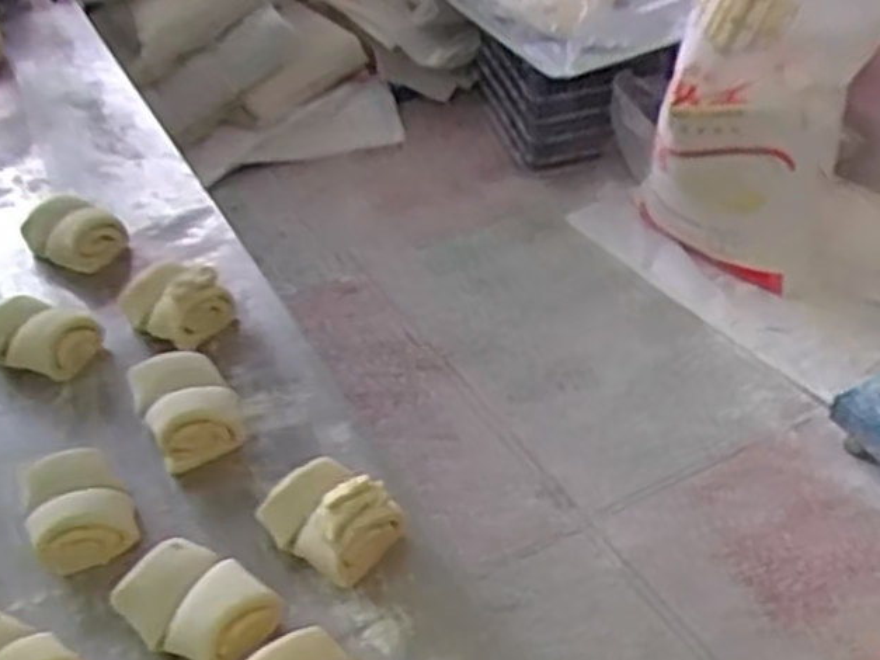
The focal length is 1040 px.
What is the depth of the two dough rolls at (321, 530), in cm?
63.9
